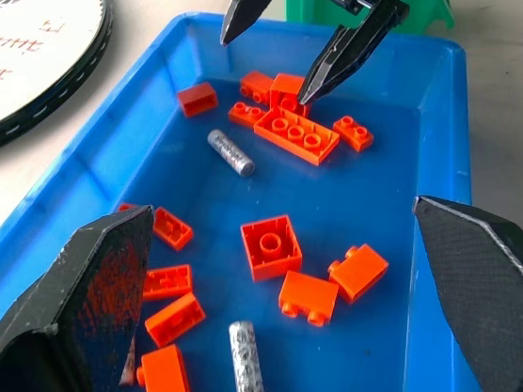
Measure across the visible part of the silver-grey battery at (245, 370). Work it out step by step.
Actual size ≈ 1.3 cm
Opposite edges: (234, 372), (259, 368)
Apparent size = √((259 - 234)² + (372 - 368)²) = 25 px
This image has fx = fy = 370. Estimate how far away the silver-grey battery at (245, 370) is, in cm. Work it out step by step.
Depth = focal length × actual size / apparent size = 370 × 1.3 / 25 = 19.2 cm
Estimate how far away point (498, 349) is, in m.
0.07
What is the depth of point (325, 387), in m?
0.19
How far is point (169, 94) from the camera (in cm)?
30.8
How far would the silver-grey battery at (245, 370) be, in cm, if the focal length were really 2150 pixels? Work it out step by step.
Depth = focal length × actual size / apparent size = 2150 × 1.3 / 25 = 111.8 cm
